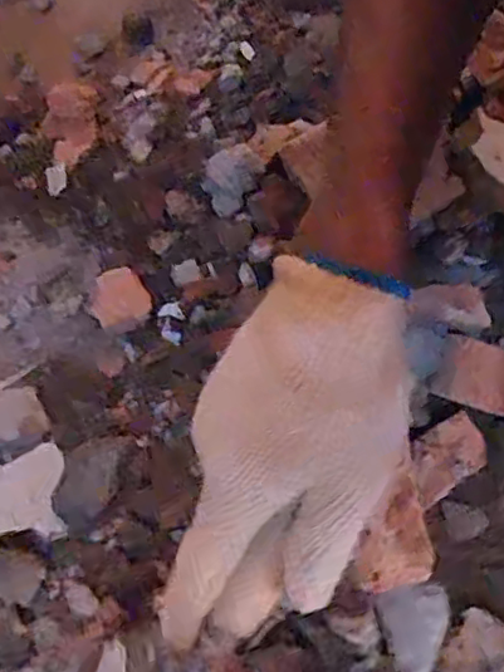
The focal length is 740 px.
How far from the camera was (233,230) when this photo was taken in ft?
1.64

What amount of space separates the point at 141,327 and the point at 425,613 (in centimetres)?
26.0

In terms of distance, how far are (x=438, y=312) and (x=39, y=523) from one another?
0.29 m

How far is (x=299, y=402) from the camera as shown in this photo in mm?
296

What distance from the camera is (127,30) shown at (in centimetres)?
62.7

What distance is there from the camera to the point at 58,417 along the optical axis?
1.768ft

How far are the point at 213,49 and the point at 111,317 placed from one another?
227mm

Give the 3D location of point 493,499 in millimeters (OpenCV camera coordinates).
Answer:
(165, 111, 497)

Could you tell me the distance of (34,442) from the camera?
21.05 inches

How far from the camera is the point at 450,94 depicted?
50.1 cm

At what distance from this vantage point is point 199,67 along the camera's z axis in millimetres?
572

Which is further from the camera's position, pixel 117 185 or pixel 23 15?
pixel 23 15

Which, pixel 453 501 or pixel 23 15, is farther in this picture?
pixel 23 15

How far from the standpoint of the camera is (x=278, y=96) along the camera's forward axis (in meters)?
0.52

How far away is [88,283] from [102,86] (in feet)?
0.58

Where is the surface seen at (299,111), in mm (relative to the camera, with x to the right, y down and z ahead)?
(34, -158, 505)

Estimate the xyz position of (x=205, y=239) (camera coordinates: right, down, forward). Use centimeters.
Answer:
(-3.1, -6.7, 50.4)

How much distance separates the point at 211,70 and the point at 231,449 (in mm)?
360

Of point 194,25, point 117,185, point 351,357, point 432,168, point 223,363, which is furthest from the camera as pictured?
point 194,25

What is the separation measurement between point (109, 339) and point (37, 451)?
8.9 cm

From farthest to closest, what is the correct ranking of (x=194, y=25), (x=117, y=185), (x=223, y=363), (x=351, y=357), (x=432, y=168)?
(x=194, y=25) → (x=117, y=185) → (x=432, y=168) → (x=223, y=363) → (x=351, y=357)

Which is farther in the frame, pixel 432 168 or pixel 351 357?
pixel 432 168

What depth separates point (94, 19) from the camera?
637 millimetres
